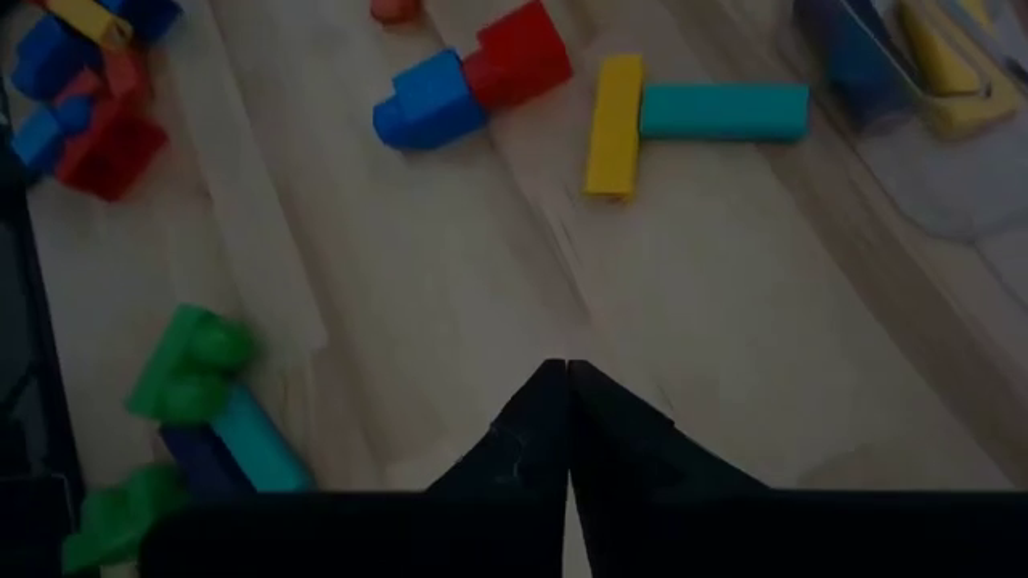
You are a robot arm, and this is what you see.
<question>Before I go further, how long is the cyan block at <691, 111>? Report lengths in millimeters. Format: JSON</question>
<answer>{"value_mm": 75}</answer>
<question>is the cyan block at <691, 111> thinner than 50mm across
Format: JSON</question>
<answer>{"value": true}</answer>
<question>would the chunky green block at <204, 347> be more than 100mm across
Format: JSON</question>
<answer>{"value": false}</answer>
